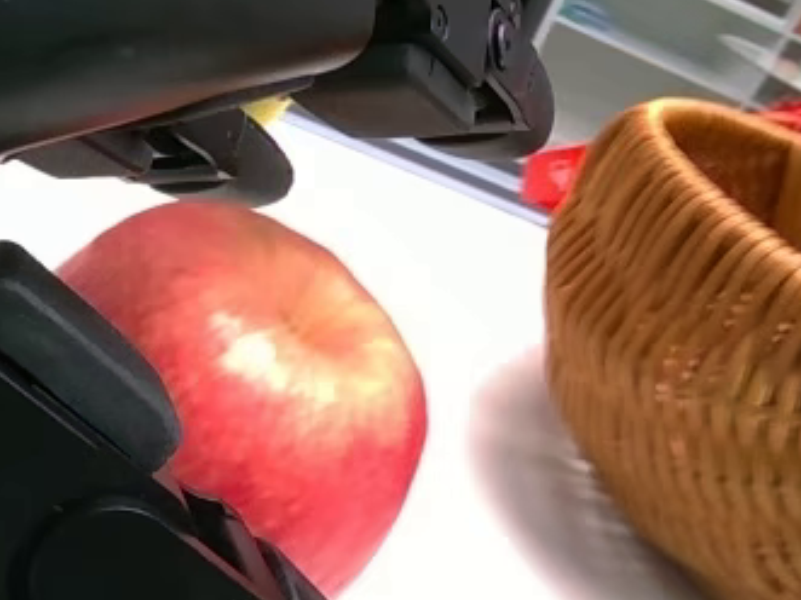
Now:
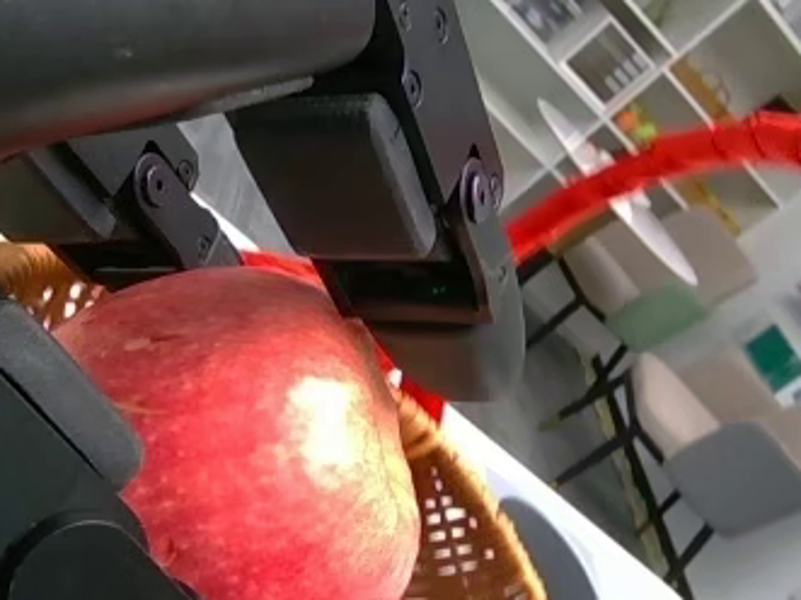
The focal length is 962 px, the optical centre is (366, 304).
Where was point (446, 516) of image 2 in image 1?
out of view
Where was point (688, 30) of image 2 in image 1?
out of view
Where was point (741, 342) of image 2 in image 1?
out of view
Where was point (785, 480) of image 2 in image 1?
out of view
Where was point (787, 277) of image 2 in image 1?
out of view
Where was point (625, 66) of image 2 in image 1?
out of view
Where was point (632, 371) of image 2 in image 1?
out of view
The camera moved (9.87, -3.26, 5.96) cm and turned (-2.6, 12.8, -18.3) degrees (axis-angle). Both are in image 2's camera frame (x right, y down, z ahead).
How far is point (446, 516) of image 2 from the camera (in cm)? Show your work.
In image 1: out of view, so can't triangulate
Depth by eye ≈ 28.6 cm
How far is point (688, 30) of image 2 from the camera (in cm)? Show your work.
In image 1: out of view, so can't triangulate
Depth by eye ≈ 366.2 cm
